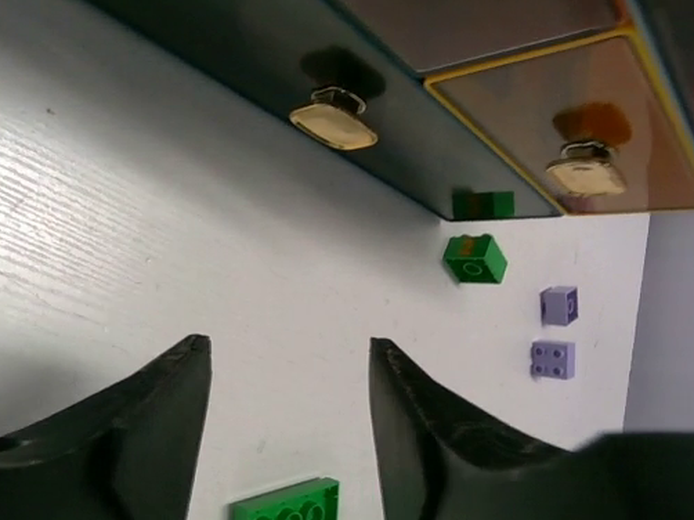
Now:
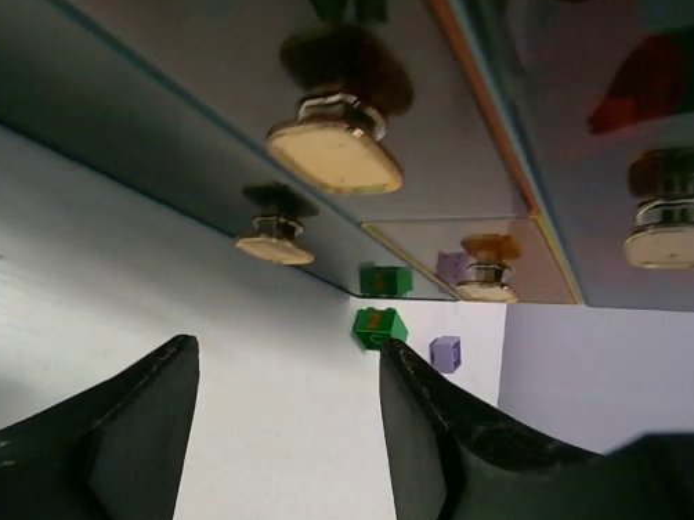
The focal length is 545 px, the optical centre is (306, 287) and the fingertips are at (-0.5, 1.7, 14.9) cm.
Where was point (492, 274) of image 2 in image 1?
[590, 152]
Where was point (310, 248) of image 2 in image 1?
[374, 127]
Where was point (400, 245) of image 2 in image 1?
[480, 124]
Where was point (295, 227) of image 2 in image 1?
[358, 102]
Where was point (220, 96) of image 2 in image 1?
out of view
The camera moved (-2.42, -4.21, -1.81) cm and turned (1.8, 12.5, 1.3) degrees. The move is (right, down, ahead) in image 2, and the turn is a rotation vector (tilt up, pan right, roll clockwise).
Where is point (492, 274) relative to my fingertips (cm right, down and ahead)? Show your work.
In image 1: (590, 152)
Lens distortion: small
Corrected for the turn = (590, 152) rotated by (-1.8, -12.5, -1.3) degrees = (448, 176)
Parallax in y = 176 − 274 = -98 px
Pixels from centre = 176 − 287 = -111 px
Depth = (focal length × move down − pixels from centre × move ahead) / parallax = (545 × (-4.21) − (-111) × (-1.81)) / (-98) = (-2294.45 − 200.91) / (-98) = -2495.36 / (-98) = 25.5 cm
Right of the camera = (x − centre x) × depth / focal length = (492 − 306) × 25.5 / 545 = 8.7 cm
Down from the camera = (y − centre y) × depth / focal length = (274 − 287) × 25.5 / 545 = -0.6 cm
From the fingertips = (right, down, depth) − fingertips = (8.7, -0.6, 25.5) − (-0.5, 1.7, 14.9) = (9.2, -2.3, 10.6) cm
Between the fingers? no
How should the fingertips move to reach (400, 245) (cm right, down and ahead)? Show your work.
In image 1: (480, 124)
Lens distortion: small
Corrected for the turn = (480, 124) rotated by (-1.8, -12.5, -1.3) degrees = (351, 147)
Parallax in y = 147 − 245 = -98 px
Pixels from centre = 147 − 287 = -140 px
Depth = (focal length × move down − pixels from centre × move ahead) / parallax = (545 × (-4.21) − (-140) × (-1.81)) / (-98) = (-2294.45 − 253.4) / (-98) = -2547.85 / (-98) = 26.0 cm
Right of the camera = (x − centre x) × depth / focal length = (400 − 306) × 26.0 / 545 = 4.5 cm
Down from the camera = (y − centre y) × depth / focal length = (245 − 287) × 26.0 / 545 = -2.0 cm
From the fingertips = (right, down, depth) − fingertips = (4.5, -2.0, 26.0) − (-0.5, 1.7, 14.9) = (5.0, -3.7, 11.1) cm
Between the fingers? no
